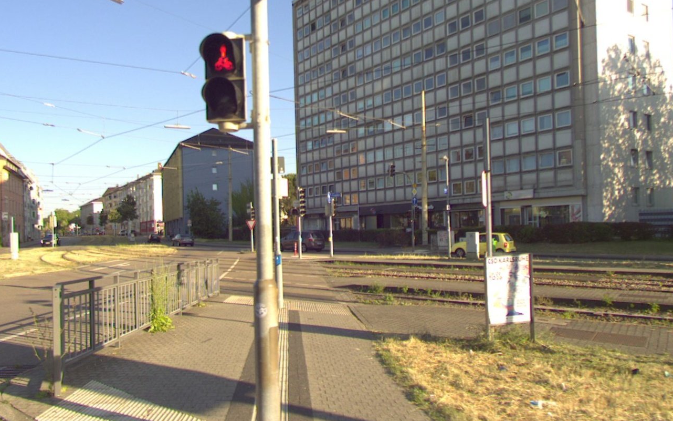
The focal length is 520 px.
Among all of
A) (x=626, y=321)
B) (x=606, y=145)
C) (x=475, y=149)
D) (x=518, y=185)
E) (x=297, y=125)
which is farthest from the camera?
(x=297, y=125)

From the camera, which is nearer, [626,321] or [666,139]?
[626,321]

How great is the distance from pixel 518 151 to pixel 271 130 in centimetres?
4411

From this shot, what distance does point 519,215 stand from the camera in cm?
4588

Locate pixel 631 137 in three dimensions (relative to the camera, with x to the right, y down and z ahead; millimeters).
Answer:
(22862, -5466, 43093)

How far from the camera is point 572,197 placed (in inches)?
1635

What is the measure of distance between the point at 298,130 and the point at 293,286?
55.8 meters

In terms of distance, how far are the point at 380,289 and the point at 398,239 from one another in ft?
101

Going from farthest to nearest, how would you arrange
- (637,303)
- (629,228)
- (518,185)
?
(518,185)
(629,228)
(637,303)

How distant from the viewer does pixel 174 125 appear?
103ft

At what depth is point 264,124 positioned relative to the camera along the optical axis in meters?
3.37

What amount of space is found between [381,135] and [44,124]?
4110 cm

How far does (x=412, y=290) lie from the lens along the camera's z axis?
13.7 m

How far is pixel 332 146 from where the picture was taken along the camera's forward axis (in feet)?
210

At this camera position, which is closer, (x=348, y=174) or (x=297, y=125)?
(x=348, y=174)

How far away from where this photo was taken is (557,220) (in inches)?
1703

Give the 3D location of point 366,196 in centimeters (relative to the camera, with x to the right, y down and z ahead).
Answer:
(328, -148, 5902)

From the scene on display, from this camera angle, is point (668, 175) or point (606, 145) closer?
point (606, 145)

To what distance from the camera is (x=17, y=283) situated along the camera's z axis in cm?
1627

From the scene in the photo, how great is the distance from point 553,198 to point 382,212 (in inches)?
731

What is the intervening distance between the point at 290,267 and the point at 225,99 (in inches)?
763

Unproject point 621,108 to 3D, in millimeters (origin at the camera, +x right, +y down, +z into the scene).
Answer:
(21670, -7608, 42298)

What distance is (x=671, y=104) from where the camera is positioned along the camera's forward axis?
1894 inches
